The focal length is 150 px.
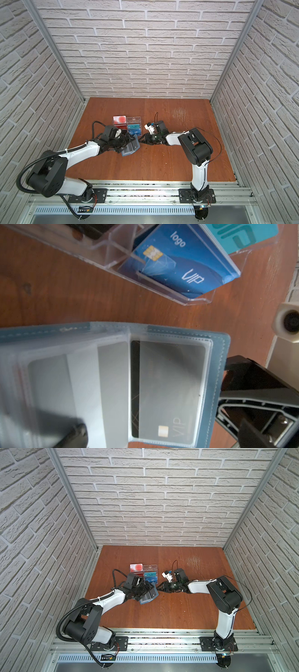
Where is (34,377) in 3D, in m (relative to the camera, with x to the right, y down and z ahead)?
(-0.052, 0.018, 0.076)

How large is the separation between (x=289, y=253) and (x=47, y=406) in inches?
26.60

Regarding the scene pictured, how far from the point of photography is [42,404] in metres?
0.079

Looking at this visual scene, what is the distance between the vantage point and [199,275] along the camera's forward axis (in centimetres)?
12.3

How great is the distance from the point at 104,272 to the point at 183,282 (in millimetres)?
62

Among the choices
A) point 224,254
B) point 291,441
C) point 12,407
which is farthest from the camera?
point 291,441

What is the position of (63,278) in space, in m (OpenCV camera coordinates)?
(-0.051, -0.032, 0.099)

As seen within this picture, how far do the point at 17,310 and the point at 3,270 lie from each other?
0.018 metres

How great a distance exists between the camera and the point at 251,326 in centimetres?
36.0

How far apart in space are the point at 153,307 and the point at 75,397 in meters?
0.094

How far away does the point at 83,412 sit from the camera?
0.094m

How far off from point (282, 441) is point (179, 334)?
13.3cm

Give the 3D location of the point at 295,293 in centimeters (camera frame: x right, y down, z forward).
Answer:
(60.4, -16.4, 58.9)

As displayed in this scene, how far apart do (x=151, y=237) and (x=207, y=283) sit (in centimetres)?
6.6

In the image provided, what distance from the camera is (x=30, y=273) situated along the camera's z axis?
0.090 m

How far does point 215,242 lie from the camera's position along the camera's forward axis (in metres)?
0.096

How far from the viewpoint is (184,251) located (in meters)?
0.101

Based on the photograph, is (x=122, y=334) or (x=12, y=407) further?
(x=122, y=334)

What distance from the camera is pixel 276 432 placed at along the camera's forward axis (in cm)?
12.4

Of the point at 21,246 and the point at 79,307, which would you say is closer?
the point at 21,246

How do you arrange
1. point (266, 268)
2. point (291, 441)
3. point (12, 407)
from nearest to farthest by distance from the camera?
point (12, 407) → point (291, 441) → point (266, 268)

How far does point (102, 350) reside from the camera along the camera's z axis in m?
0.098

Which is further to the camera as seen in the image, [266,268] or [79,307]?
[266,268]
